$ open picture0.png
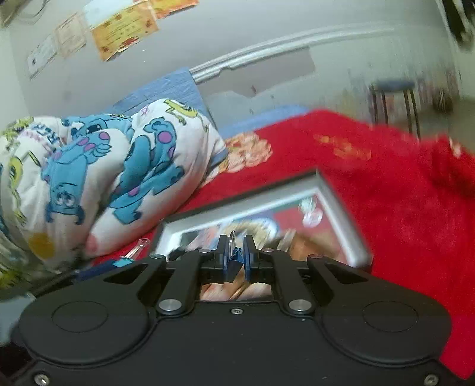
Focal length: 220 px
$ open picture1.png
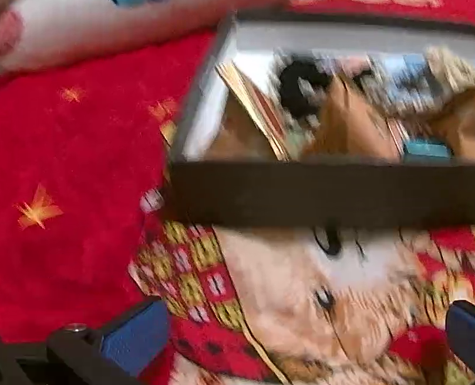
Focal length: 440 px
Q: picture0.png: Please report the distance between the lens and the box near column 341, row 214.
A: Approximately 28.8 cm.
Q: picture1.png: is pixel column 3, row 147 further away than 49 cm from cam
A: No.
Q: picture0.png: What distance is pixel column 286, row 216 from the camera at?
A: Approximately 36.2 cm.
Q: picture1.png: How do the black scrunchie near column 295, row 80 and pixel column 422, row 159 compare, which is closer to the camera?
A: Pixel column 422, row 159.
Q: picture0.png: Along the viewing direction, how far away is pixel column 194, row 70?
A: Approximately 112.3 cm.
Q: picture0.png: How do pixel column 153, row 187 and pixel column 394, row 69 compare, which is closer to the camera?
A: Pixel column 153, row 187.
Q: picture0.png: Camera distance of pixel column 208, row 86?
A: Approximately 117.2 cm.
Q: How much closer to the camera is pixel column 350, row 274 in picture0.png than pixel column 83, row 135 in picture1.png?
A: 20.8 cm.
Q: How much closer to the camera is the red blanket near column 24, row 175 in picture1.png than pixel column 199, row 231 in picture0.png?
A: 17.8 cm.
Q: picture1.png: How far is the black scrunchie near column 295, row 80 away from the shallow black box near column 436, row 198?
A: Approximately 12.3 cm.
